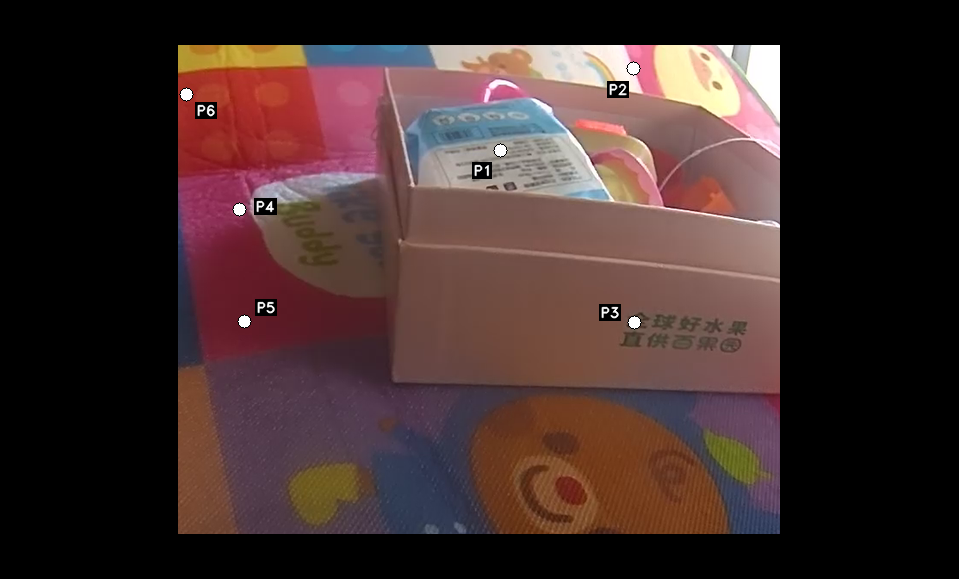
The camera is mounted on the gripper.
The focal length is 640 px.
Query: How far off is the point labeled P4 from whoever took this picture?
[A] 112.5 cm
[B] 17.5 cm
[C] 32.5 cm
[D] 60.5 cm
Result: C
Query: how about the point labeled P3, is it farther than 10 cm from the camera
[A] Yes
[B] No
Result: A
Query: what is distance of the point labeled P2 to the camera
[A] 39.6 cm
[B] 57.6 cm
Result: B
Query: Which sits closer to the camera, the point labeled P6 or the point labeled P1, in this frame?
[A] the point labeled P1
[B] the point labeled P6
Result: A
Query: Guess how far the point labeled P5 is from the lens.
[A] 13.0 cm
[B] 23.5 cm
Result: B
